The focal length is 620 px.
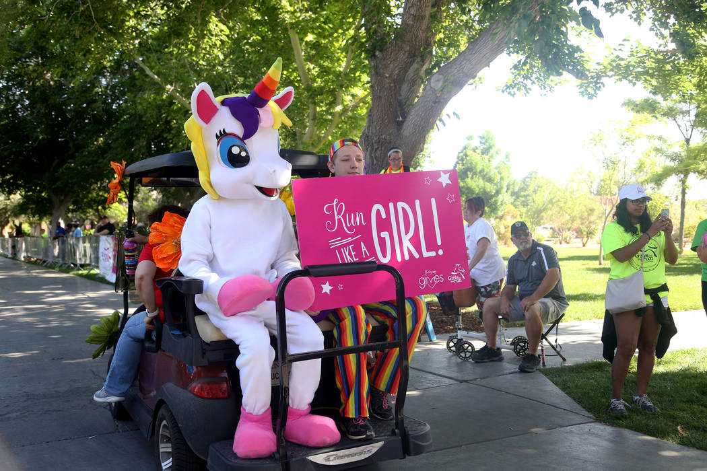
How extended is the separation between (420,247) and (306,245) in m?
0.73

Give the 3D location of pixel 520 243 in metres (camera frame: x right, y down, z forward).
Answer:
(1.84, 0.09, 6.77)

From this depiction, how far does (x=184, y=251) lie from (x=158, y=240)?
695mm

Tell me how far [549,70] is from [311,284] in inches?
222

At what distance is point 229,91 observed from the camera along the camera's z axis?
1570 cm

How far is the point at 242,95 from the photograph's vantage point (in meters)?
3.85

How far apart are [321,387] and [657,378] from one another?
3958 millimetres

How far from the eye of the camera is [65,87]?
25.5m

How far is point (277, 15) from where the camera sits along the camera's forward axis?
12.3m

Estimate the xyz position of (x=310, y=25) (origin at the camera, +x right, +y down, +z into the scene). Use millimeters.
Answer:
(-865, -4193, 12266)

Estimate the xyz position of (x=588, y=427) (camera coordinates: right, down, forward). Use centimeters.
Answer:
(180, 147, 470)

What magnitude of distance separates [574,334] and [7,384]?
6.97m

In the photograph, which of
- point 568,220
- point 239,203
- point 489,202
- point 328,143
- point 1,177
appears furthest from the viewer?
point 489,202

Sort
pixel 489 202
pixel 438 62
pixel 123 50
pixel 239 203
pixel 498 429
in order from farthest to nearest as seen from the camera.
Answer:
1. pixel 489 202
2. pixel 123 50
3. pixel 438 62
4. pixel 498 429
5. pixel 239 203

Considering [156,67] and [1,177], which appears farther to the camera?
[1,177]

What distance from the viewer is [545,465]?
3973mm

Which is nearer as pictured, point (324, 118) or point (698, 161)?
point (324, 118)

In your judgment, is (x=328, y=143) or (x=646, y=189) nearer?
(x=328, y=143)

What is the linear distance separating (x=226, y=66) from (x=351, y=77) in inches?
161

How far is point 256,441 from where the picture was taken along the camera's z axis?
9.91 ft

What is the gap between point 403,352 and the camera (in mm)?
3291

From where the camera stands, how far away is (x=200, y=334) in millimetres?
3363

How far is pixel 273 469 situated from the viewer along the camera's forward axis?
9.52ft
